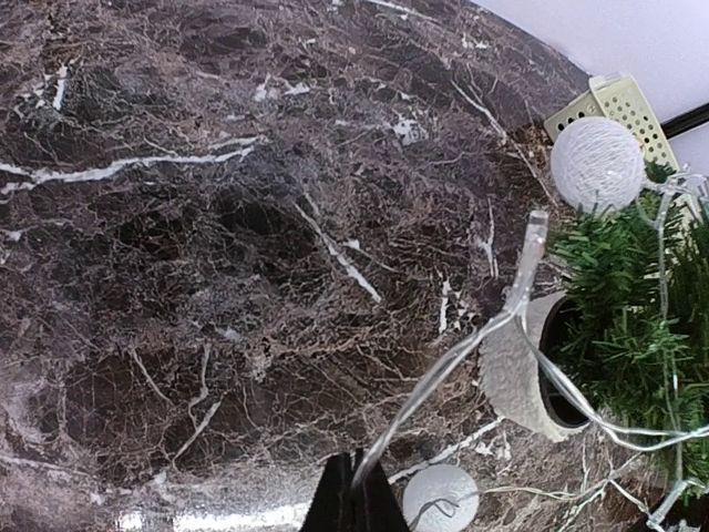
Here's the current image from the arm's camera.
Q1. How much distance separates the camera from the point at (x=211, y=185)?
A1. around 8.8 inches

Q2. Work out how far the point at (x=584, y=330) is from the point at (x=211, y=185).
A2. around 9.4 inches

Q3. how much behind the point at (x=584, y=330) is the point at (x=232, y=115)
A3. around 2.1 inches

Q4. Is the point at (x=237, y=348) out past 14 inches from the camera? Reply YES or NO.
A4. NO

Q5. Seen from the camera, which is farther off, the point at (x=500, y=356) or the point at (x=36, y=451)?
A5. the point at (x=500, y=356)

